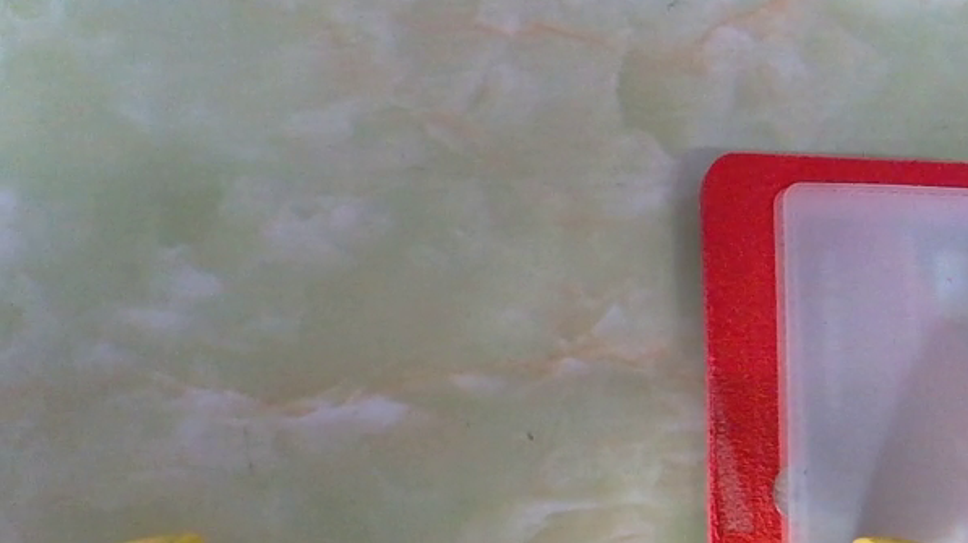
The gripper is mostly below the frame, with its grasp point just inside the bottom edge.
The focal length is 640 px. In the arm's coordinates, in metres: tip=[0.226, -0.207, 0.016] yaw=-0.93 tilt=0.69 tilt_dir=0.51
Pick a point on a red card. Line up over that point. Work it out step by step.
Red card: pixel (946, 409)
Where the gripper would land: (520, 526)
Offset right in the image ≈ 0.072 m
Offset up in the image ≈ 0.019 m
Image right, in the arm's axes = (cos(yaw), sin(yaw)) = (cos(-0.93), sin(-0.93)) = (0.598, -0.802)
Image up, in the arm's axes = (-sin(yaw), cos(yaw)) = (0.802, 0.598)
Move = offset right * image right + offset up * image up = 0.072 * (0.598, -0.802) + 0.019 * (0.802, 0.598) = (0.058, -0.046) m
Target = tip + move = (0.226, -0.207) + (0.058, -0.046) = (0.284, -0.253) m
Length of the move = sqrt(0.058^2 + (-0.046)^2) = 0.074 m
Lined up to begin with (within 0.02 m)? 0.074 >= 0.02, so no
